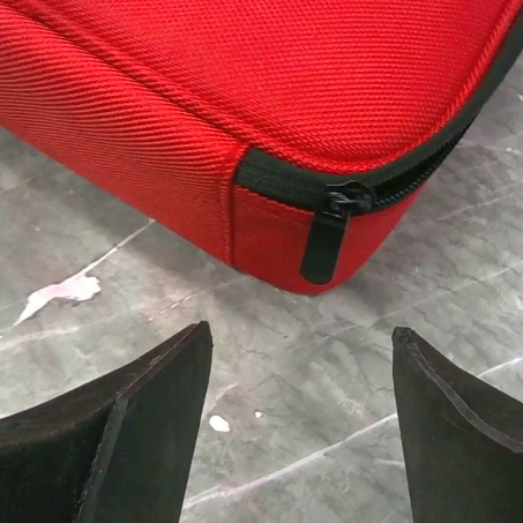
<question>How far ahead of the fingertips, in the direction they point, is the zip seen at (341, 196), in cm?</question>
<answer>About 1.9 cm.</answer>
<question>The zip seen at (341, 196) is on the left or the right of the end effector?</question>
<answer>Right.</answer>
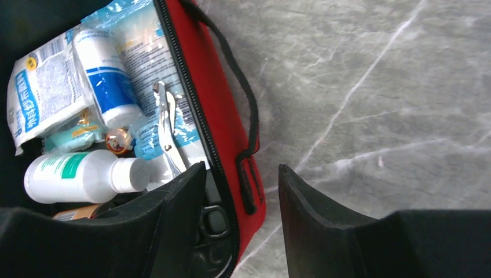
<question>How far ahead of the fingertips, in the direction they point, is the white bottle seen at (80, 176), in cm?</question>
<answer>About 2.3 cm.</answer>
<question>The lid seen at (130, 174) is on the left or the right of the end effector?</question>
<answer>Left.</answer>
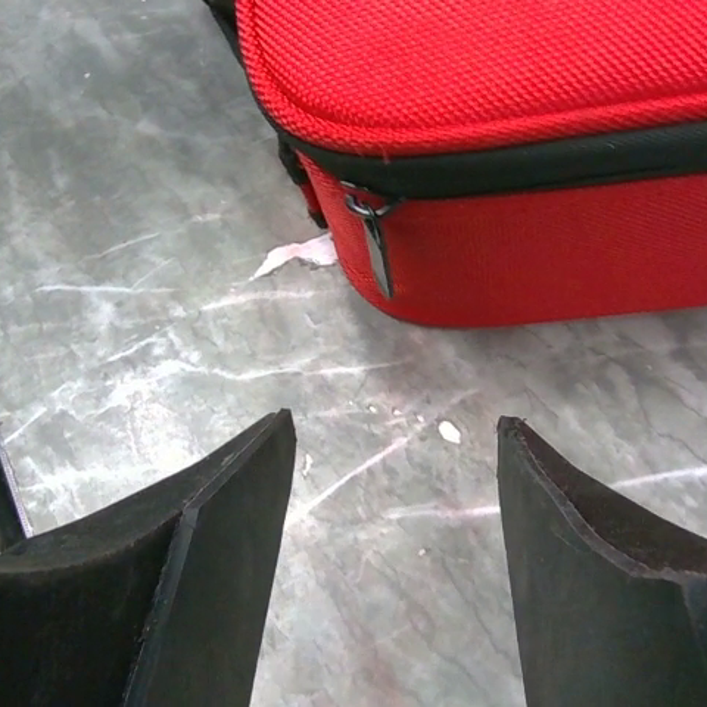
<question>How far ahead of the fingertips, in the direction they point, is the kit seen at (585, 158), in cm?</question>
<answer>About 2.8 cm.</answer>
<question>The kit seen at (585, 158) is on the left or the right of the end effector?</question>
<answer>Right.</answer>
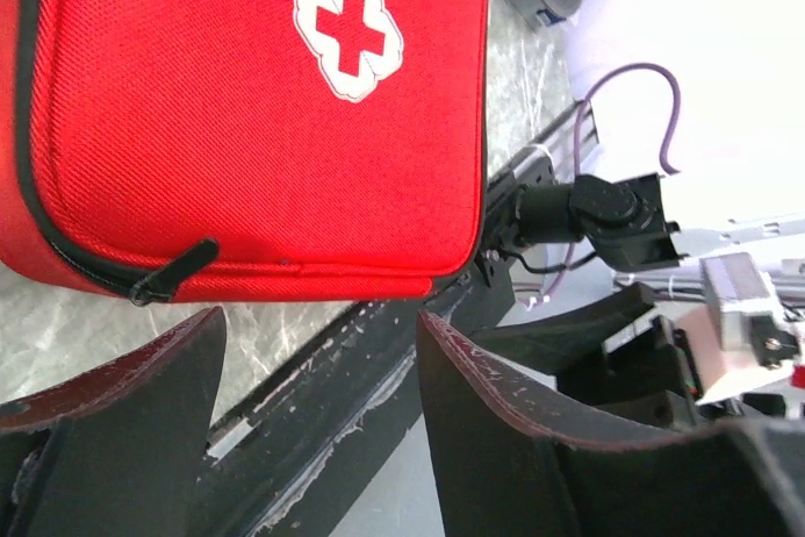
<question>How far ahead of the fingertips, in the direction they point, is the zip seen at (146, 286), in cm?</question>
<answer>About 1.7 cm.</answer>
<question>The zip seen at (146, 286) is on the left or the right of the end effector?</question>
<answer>Left.</answer>
